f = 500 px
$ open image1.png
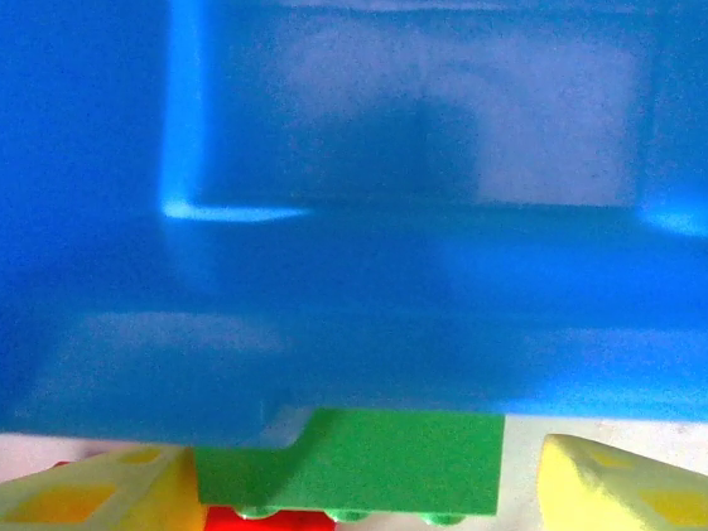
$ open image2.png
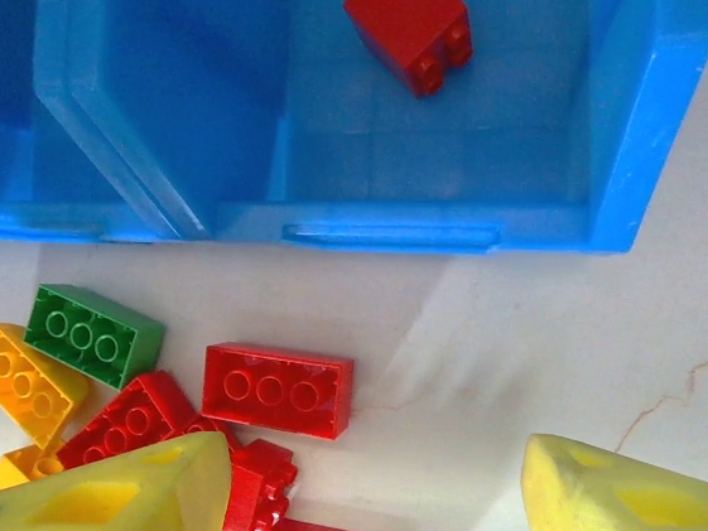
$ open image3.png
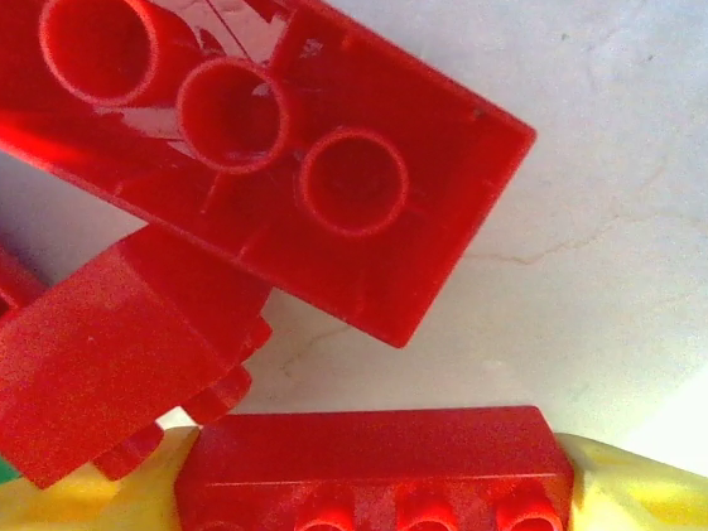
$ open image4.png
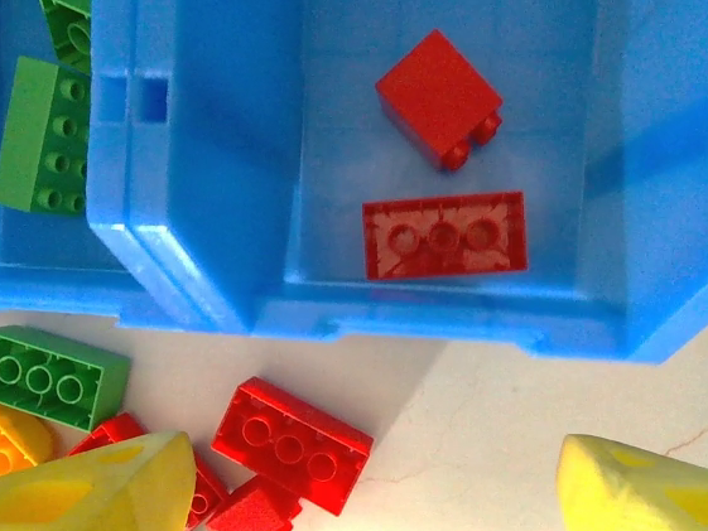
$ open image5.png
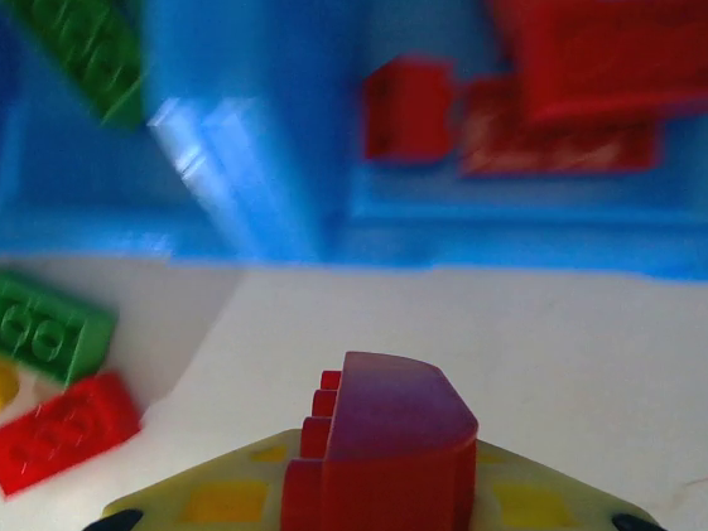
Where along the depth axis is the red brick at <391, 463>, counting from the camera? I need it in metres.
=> 0.055 metres
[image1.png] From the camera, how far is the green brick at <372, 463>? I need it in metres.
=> 0.074 metres
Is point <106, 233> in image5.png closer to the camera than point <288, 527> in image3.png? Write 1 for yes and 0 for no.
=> 0
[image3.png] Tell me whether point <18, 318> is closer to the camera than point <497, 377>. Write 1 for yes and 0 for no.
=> 1
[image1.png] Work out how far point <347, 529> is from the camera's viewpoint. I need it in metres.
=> 0.114 metres
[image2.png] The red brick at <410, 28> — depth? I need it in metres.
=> 0.187 metres
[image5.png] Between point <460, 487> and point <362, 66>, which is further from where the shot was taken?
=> point <362, 66>
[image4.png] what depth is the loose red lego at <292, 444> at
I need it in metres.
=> 0.212 metres
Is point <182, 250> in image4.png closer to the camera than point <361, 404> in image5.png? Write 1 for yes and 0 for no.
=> 0
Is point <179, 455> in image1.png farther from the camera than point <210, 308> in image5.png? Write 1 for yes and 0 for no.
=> 0
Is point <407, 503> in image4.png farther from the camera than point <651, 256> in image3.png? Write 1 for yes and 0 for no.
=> 1
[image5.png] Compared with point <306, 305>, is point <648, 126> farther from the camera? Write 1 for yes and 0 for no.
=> 0
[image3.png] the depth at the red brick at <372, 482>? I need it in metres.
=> 0.076 metres
